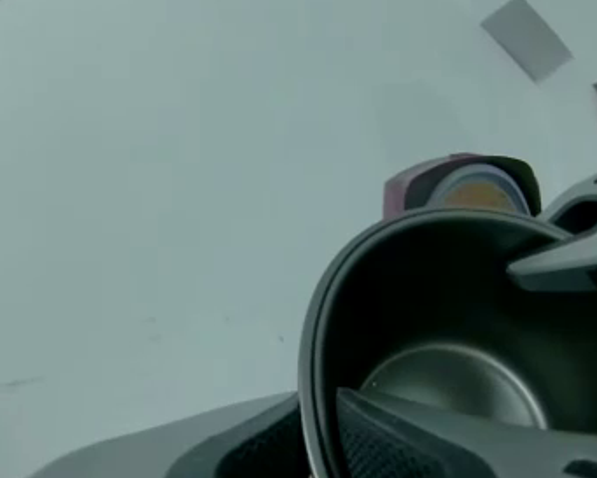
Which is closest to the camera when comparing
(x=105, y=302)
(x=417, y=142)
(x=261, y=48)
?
(x=105, y=302)

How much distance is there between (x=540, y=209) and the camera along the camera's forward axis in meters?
0.29

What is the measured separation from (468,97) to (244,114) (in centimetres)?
49.1

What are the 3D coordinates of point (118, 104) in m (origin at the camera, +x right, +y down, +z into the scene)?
(-0.306, -0.233, 0.388)

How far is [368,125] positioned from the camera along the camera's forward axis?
45.9cm

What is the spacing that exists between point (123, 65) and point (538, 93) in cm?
100.1

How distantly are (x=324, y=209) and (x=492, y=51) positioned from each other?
65.2 centimetres

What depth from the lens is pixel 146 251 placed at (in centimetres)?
39.6

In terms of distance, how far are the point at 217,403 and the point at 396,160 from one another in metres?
0.55

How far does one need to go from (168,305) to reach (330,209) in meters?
0.31

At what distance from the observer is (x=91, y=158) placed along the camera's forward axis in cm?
38.1

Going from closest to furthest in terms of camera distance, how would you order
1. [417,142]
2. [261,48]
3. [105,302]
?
[105,302]
[261,48]
[417,142]

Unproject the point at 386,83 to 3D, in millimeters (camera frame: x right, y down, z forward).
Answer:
(164, -309, 468)

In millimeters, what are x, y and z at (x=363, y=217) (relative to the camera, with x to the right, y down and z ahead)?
(113, -38, 454)

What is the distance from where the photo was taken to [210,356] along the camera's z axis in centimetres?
40.7

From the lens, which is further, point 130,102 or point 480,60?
point 480,60

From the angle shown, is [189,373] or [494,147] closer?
[189,373]

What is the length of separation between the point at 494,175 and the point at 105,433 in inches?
30.06

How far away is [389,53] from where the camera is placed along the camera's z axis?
18.53 inches

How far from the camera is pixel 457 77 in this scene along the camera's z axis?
498 mm

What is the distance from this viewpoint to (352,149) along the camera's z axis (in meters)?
0.45

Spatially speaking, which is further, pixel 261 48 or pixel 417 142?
pixel 417 142

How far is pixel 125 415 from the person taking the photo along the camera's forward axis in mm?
377
